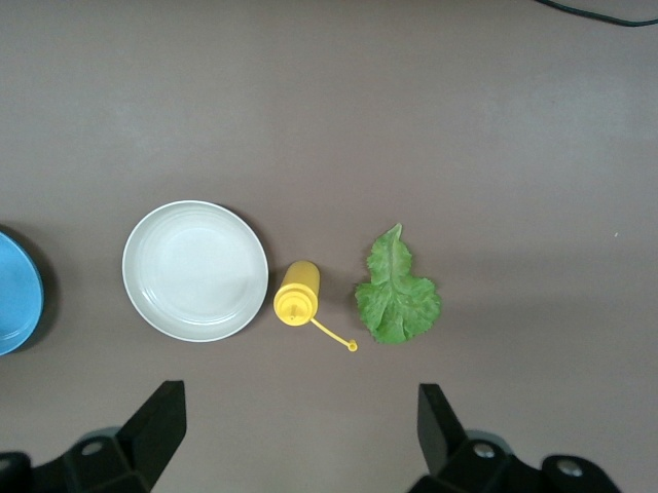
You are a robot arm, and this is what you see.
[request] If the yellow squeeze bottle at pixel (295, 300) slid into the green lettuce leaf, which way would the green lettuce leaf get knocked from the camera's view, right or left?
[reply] Right
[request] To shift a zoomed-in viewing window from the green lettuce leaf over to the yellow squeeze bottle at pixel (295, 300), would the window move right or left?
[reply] Left
